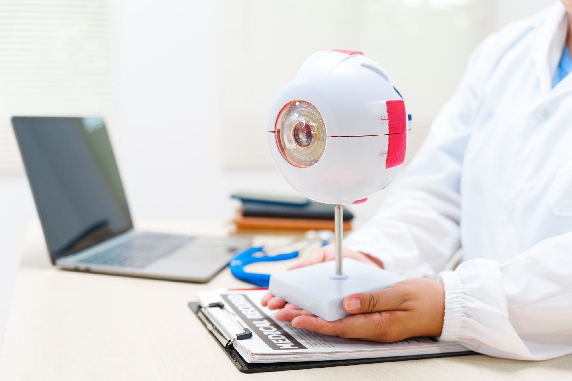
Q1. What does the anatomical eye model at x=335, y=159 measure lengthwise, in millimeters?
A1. around 246mm

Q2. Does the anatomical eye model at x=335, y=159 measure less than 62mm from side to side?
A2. no

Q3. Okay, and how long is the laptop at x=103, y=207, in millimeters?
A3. around 348mm

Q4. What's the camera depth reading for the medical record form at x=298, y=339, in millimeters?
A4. around 717mm

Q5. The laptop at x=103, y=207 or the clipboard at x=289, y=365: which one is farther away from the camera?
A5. the laptop

